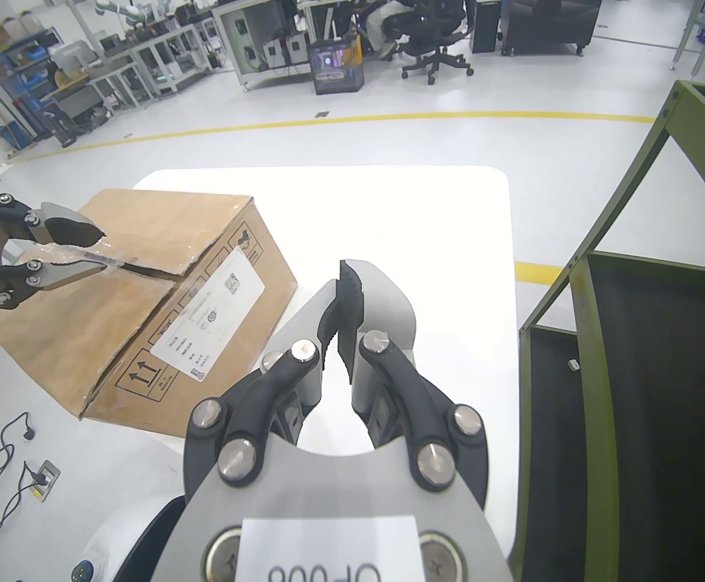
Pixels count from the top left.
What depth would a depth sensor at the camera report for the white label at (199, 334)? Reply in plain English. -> Depth: 26.6 cm.
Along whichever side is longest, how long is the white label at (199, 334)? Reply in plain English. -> Around 12.9 cm long.
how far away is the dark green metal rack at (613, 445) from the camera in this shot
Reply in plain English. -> I'd say 33.2 cm.
